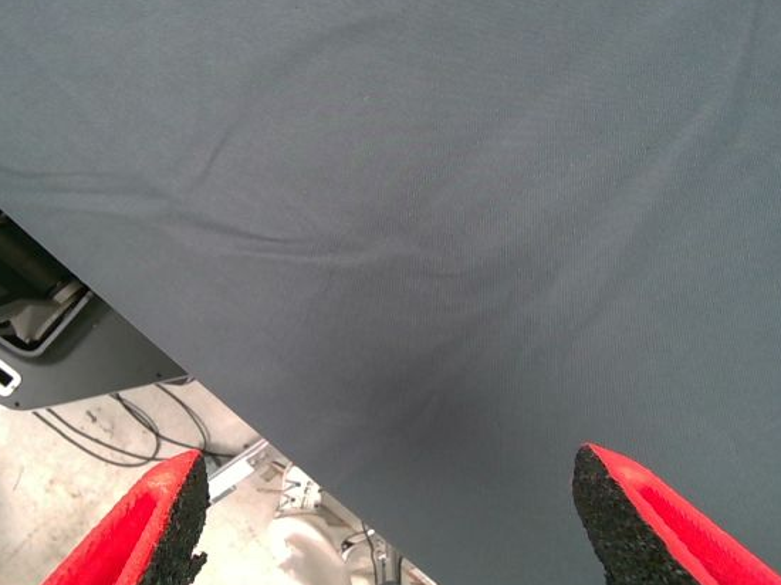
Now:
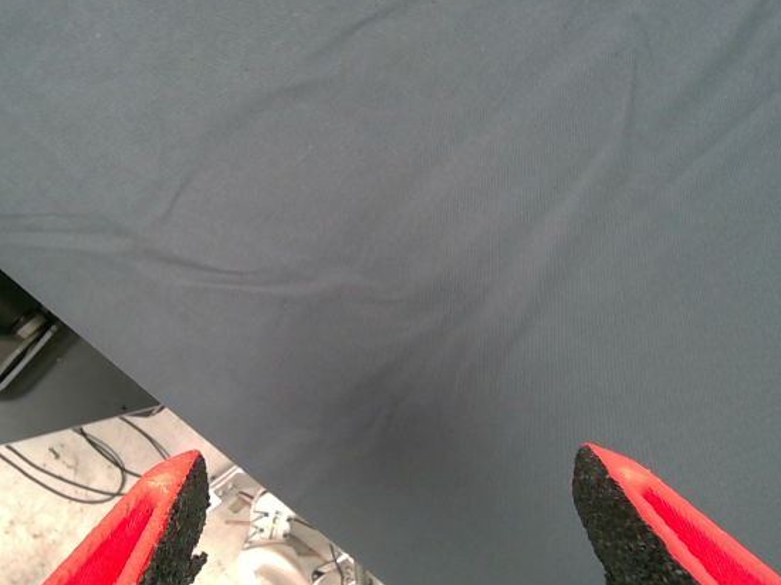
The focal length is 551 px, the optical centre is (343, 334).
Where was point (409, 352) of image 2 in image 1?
[468, 333]
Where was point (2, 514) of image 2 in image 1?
[42, 473]
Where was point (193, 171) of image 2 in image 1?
[234, 124]
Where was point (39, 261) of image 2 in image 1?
[66, 225]
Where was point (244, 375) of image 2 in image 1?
[286, 353]
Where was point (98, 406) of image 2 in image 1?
[133, 373]
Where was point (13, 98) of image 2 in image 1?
[37, 41]
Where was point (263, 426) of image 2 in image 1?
[304, 408]
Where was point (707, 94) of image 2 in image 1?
out of view
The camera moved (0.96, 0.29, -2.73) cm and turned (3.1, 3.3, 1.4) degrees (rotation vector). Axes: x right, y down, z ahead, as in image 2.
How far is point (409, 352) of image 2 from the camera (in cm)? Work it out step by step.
Same point in image 1: (468, 333)
Lens distortion: small
Corrected for the turn = (468, 333) rotated by (-3.1, -3.3, -1.4) degrees = (435, 360)
Disparity in x = 435 - 409 = 26 px
Pixels from centre = 435 - 343 = 92 px
Depth = (focal length * move right - pixels from centre * move ahead) / disparity = (551 * 0.96 - 92 * (-2.73)) / 26 = (528.96 - (-251.16)) / 26 = 780.12 / 26 = 30.0 cm
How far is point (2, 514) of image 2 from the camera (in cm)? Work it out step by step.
Same point in image 1: (42, 473)
Lens distortion: small
Corrected for the turn = (42, 473) rotated by (-3.1, -3.3, -1.4) degrees = (-2, 519)
Disparity in y = 519 - 514 = 5 px, too small to triangulate
Depth by eye ~ 141.1 cm
